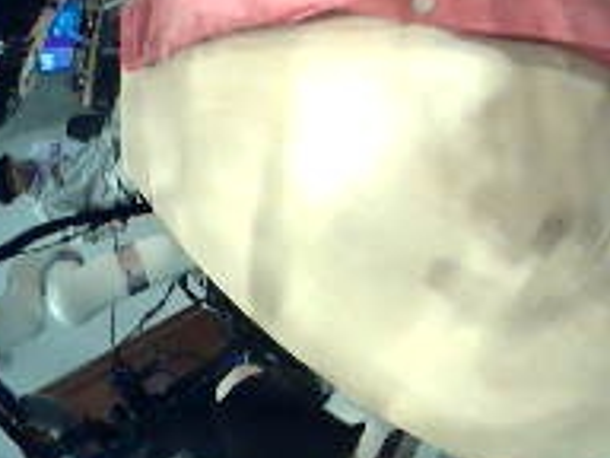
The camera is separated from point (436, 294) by 149 mm.
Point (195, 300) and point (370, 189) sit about 580 mm from each other.
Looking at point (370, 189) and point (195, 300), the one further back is point (195, 300).
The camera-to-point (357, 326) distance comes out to 208 mm.
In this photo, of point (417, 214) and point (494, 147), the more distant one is point (417, 214).
